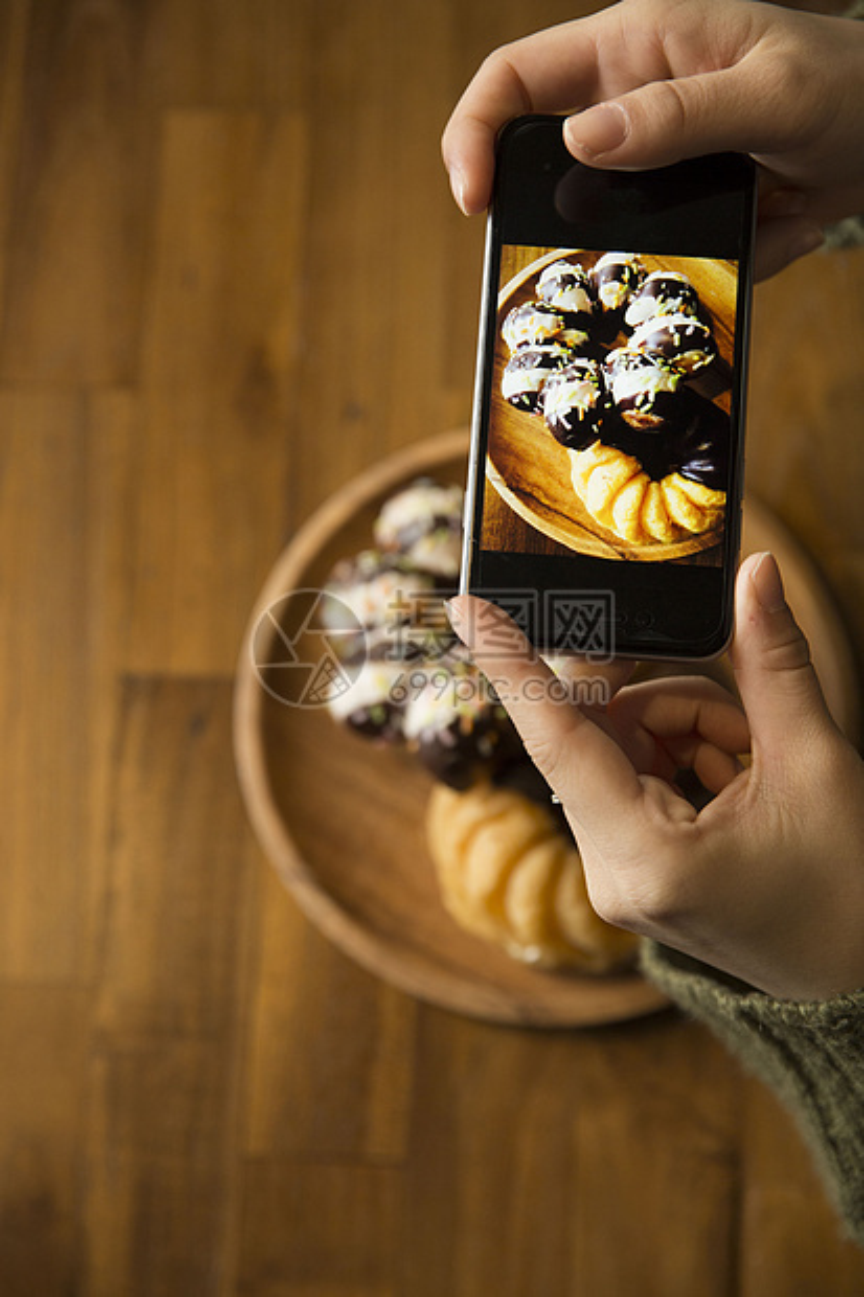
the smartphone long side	12 centimetres
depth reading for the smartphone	35 centimetres
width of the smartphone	6 centimetres
